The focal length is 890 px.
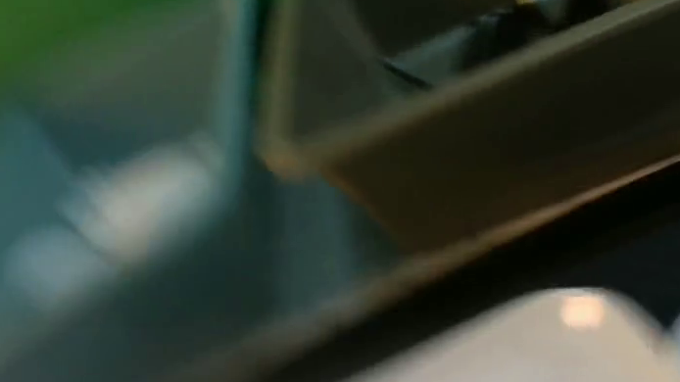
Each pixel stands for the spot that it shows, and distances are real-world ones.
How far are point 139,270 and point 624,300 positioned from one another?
216mm

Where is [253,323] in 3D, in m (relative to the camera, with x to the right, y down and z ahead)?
(-0.044, 0.068, 0.452)

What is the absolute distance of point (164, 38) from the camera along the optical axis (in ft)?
2.12

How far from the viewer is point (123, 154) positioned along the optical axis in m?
0.69

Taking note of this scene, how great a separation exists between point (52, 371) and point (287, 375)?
0.12 m

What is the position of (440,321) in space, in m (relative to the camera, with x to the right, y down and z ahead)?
(0.046, 0.061, 0.407)

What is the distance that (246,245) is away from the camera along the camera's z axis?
41.4 centimetres

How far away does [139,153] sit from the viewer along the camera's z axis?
27.28 inches

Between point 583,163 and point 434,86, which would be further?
point 434,86

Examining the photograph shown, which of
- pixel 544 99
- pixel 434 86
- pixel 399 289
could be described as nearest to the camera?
pixel 544 99

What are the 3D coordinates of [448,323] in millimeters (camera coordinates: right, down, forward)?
(50, 61, 404)

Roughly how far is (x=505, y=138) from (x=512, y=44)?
0.21 metres

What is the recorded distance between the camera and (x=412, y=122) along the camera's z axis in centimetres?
35.9

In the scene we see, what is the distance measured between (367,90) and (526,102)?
0.20m

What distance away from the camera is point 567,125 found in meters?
0.38

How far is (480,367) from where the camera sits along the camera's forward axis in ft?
1.18

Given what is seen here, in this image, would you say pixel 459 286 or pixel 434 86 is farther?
pixel 434 86

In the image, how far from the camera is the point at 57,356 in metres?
0.44

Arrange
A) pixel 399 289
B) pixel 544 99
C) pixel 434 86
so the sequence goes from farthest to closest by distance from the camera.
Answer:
pixel 434 86 > pixel 399 289 > pixel 544 99

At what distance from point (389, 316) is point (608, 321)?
134mm

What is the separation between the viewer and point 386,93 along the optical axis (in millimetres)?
587

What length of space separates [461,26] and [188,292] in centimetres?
30.4

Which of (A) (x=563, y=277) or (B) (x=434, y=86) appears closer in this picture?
(A) (x=563, y=277)
